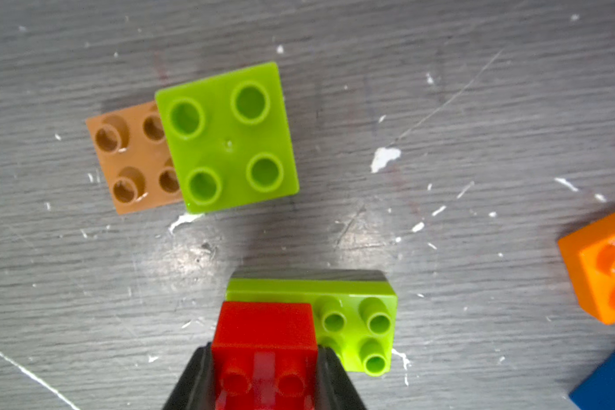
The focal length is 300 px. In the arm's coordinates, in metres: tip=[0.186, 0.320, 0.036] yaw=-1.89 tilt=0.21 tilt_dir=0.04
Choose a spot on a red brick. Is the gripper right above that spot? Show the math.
Red brick: pixel (265, 324)
Spot straight below the gripper: (276, 361)
Error right in the image: about -0.003 m
Error up in the image: about 0.010 m
Image right, in the arm's axes = (cos(yaw), sin(yaw)) = (cos(-1.89), sin(-1.89)) = (-0.314, -0.949)
Image up, in the arm's axes = (-sin(yaw), cos(yaw)) = (0.949, -0.314)
Move = error right * image right + error up * image up = -0.003 * (-0.314, -0.949) + 0.010 * (0.949, -0.314) = (0.010, 0.000) m
New position = tip + move = (0.186, 0.320) + (0.010, 0.000) = (0.196, 0.320) m
Length of the move = sqrt(0.010^2 + 0.000^2) = 0.010 m
Lined up (within 0.02 m)? 0.010 < 0.02, so yes
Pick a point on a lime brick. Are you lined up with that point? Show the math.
Lime brick: pixel (360, 315)
Spot straight below the gripper: (276, 361)
Error right in the image: about 0.030 m
Error up in the image: about 0.006 m
Image right, in the arm's axes = (cos(yaw), sin(yaw)) = (cos(-1.89), sin(-1.89)) = (-0.314, -0.949)
Image up, in the arm's axes = (-sin(yaw), cos(yaw)) = (0.949, -0.314)
Move = error right * image right + error up * image up = 0.030 * (-0.314, -0.949) + 0.006 * (0.949, -0.314) = (-0.004, -0.030) m
New position = tip + move = (0.186, 0.320) + (-0.004, -0.030) = (0.182, 0.290) m
Length of the move = sqrt((-0.004)^2 + (-0.030)^2) = 0.030 m
Lined up (within 0.02 m)? 0.030 >= 0.02, so no
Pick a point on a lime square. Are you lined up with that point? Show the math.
Lime square: pixel (229, 132)
Spot straight below the gripper: (276, 361)
Error right in the image: about -0.012 m
Error up in the image: about 0.068 m
Image right, in the arm's axes = (cos(yaw), sin(yaw)) = (cos(-1.89), sin(-1.89)) = (-0.314, -0.949)
Image up, in the arm's axes = (-sin(yaw), cos(yaw)) = (0.949, -0.314)
Move = error right * image right + error up * image up = -0.012 * (-0.314, -0.949) + 0.068 * (0.949, -0.314) = (0.068, -0.010) m
New position = tip + move = (0.186, 0.320) + (0.068, -0.010) = (0.254, 0.310) m
Length of the move = sqrt(0.068^2 + (-0.010)^2) = 0.069 m
Lined up (within 0.02 m)? 0.069 >= 0.02, so no
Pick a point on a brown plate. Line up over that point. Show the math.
Brown plate: pixel (126, 164)
Spot straight below the gripper: (276, 361)
Error right in the image: about -0.050 m
Error up in the image: about 0.056 m
Image right, in the arm's axes = (cos(yaw), sin(yaw)) = (cos(-1.89), sin(-1.89)) = (-0.314, -0.949)
Image up, in the arm's axes = (-sin(yaw), cos(yaw)) = (0.949, -0.314)
Move = error right * image right + error up * image up = -0.050 * (-0.314, -0.949) + 0.056 * (0.949, -0.314) = (0.069, 0.030) m
New position = tip + move = (0.186, 0.320) + (0.069, 0.030) = (0.255, 0.350) m
Length of the move = sqrt(0.069^2 + 0.030^2) = 0.075 m
Lined up to begin with (within 0.02 m)? 0.075 >= 0.02, so no
